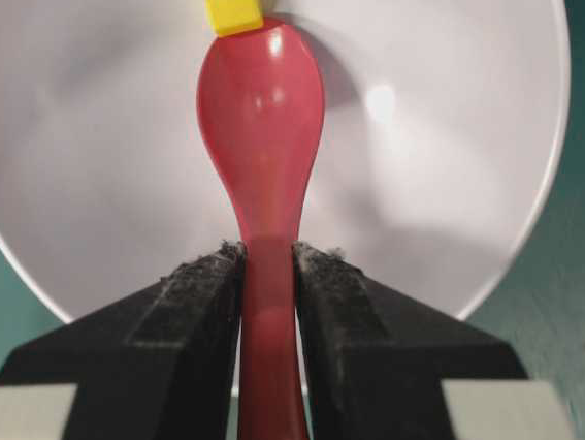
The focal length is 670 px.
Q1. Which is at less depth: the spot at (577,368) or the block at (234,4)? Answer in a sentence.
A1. In this photo, of the spot at (577,368) and the block at (234,4), the one closer to the camera is the block at (234,4).

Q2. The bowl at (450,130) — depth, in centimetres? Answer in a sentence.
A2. Looking through the camera, the bowl at (450,130) is about 18.5cm away.

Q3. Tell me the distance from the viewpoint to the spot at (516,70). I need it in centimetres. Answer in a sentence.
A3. The z-distance from the camera to the spot at (516,70) is 16.2cm.

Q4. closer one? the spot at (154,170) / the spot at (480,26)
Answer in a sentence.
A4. Between the spot at (480,26) and the spot at (154,170), the nearer to the camera turns out to be the spot at (480,26).

